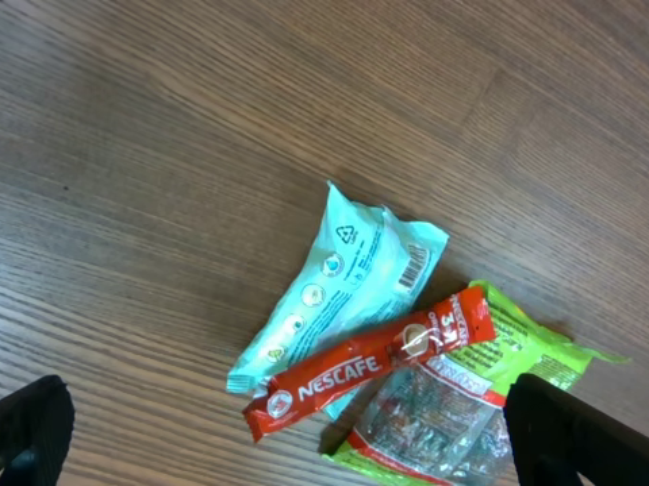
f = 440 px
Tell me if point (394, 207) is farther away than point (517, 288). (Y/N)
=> N.
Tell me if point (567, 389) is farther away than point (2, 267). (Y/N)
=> Y.
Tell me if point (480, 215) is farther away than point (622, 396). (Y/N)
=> N.
